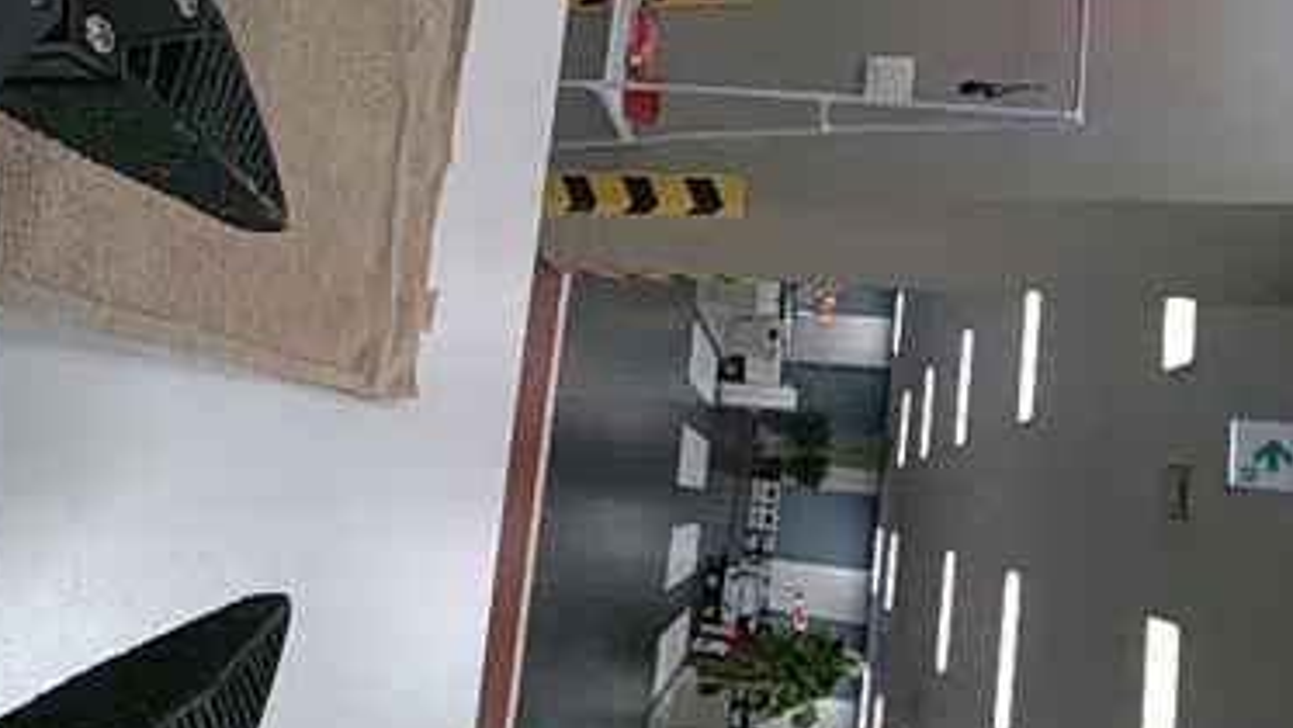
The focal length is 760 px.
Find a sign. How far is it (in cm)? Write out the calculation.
Pixel: (1267, 442)
Edge pixels: (1266, 486), (1270, 424)
Span in the image = √((1270 − 1266)² + (486 − 424)²) = 62 px
True span ≈ 21.0 cm
Depth = focal length × true span ÷ span in the image = 760 × 21.0 ÷ 62 = 257.4 cm
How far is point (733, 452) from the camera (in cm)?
1043.1
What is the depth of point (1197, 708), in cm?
309.3
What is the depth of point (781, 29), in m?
2.185
